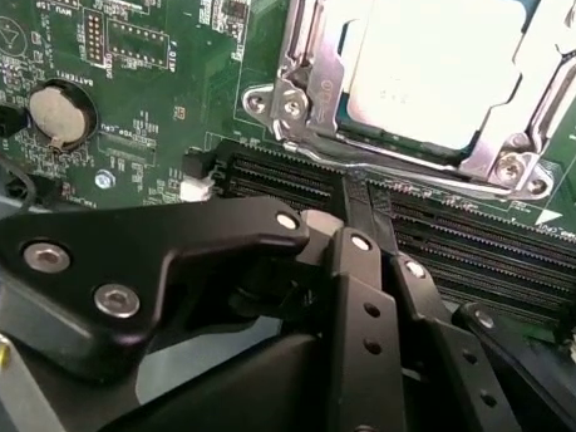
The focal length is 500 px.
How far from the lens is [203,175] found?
0.528 ft

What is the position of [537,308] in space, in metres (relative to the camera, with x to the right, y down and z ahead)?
(0.093, 0.034, 0.178)

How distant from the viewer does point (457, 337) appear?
94mm

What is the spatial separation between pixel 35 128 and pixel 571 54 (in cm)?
17.7

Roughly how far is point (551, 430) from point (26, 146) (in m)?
0.19

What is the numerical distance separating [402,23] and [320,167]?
0.175 ft

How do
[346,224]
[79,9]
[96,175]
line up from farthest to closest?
[96,175] > [79,9] > [346,224]

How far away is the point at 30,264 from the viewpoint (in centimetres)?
7.1

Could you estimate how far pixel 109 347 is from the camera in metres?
0.07

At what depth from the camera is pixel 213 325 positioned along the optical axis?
10.4 centimetres

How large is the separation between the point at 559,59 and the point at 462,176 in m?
0.04

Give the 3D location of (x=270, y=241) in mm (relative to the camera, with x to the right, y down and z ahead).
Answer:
(-3, 5, 103)

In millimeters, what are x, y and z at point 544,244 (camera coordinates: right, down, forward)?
(88, 10, 165)

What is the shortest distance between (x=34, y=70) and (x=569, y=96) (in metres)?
0.17

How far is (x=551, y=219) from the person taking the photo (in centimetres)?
16.1

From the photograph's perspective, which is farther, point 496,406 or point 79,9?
point 79,9

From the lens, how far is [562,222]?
161 mm

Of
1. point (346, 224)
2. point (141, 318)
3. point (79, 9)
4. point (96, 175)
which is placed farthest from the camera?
point (96, 175)

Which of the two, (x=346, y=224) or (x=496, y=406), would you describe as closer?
(x=496, y=406)

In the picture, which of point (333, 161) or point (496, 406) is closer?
point (496, 406)

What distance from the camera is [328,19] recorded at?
0.14 metres

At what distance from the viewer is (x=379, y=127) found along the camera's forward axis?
0.15 m

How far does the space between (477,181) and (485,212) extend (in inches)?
0.56
